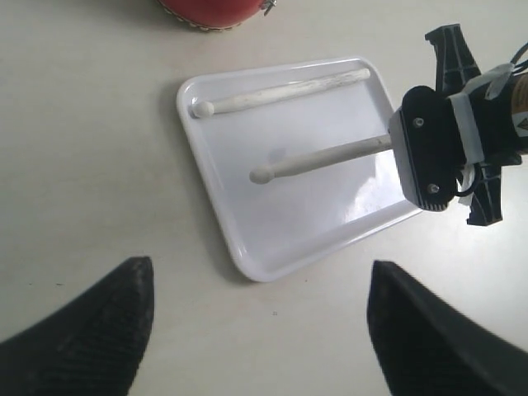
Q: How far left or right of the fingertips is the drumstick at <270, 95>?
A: Right 0.6 cm
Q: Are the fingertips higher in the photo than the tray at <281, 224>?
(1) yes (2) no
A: 2
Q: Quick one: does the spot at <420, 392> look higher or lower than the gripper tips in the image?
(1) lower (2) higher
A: 1
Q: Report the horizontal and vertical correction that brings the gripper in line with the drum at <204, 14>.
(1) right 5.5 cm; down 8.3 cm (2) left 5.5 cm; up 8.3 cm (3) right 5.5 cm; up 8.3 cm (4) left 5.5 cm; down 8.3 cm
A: 2
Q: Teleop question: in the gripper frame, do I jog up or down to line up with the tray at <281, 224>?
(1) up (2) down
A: 2
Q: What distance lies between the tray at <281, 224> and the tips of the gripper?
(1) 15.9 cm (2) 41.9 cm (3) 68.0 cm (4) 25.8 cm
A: 4
